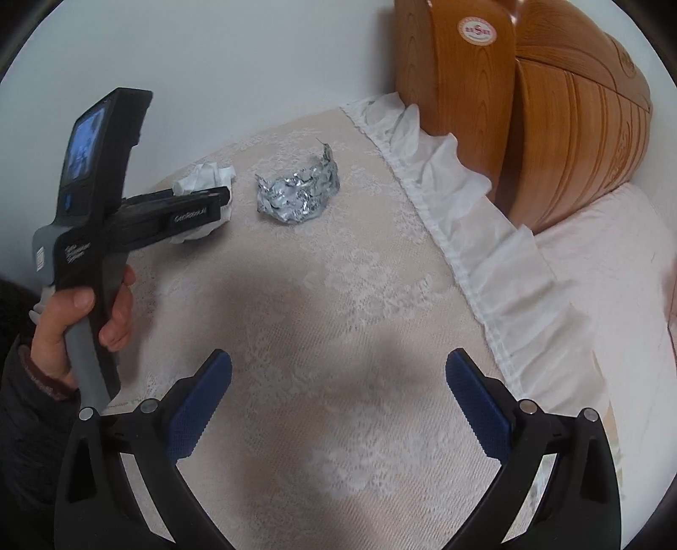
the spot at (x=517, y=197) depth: 32.9 cm
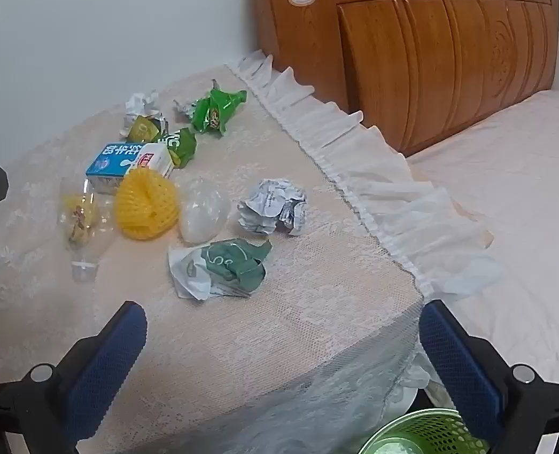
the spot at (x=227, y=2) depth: 52.6 cm
